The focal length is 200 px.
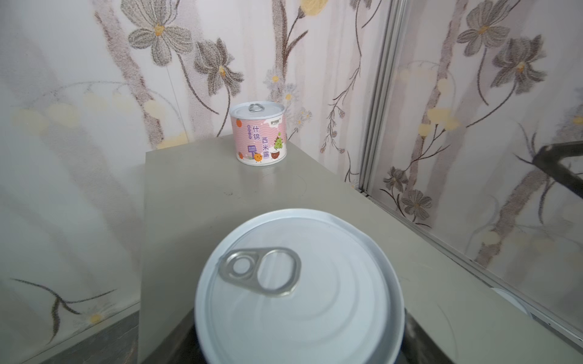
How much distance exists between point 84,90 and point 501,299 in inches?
21.31

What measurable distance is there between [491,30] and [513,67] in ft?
0.294

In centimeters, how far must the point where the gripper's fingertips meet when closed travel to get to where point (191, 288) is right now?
9.0

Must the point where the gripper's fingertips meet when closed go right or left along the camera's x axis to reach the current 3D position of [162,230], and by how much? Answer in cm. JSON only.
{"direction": "left", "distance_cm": 12.2}

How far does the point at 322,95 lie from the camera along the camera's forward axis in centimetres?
58.8

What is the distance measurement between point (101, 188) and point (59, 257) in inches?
5.75

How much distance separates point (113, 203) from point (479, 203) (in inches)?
34.71

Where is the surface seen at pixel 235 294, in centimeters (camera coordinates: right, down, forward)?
(-2.2, 3.8, 7.3)

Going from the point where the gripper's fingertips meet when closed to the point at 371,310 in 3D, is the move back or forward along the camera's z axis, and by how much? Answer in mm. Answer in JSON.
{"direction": "back", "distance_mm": 23}

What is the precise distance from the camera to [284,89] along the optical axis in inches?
20.24

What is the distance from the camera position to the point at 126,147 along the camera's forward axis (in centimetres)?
37.5

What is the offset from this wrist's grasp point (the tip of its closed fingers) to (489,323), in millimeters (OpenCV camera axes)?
(118, 32, 30)

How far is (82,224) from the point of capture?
381 mm

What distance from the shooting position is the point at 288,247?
3.56 inches

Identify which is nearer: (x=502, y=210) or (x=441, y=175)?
(x=502, y=210)

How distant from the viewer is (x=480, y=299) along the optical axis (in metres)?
0.136

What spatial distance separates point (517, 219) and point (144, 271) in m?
0.756

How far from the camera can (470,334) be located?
12.0 cm

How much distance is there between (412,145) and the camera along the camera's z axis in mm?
669

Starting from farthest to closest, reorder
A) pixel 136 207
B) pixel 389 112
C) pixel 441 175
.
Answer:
1. pixel 389 112
2. pixel 441 175
3. pixel 136 207

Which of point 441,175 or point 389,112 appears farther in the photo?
point 389,112

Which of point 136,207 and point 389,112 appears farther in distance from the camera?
point 389,112

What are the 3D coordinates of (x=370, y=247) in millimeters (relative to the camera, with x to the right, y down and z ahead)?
(33, 28, 92)

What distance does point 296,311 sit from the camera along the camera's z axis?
69mm

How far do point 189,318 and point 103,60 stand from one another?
0.419 meters

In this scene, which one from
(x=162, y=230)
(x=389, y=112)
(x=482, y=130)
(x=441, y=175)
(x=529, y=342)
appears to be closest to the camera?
(x=529, y=342)

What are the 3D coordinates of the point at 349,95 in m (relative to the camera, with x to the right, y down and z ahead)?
(0.165, -0.252, 0.652)
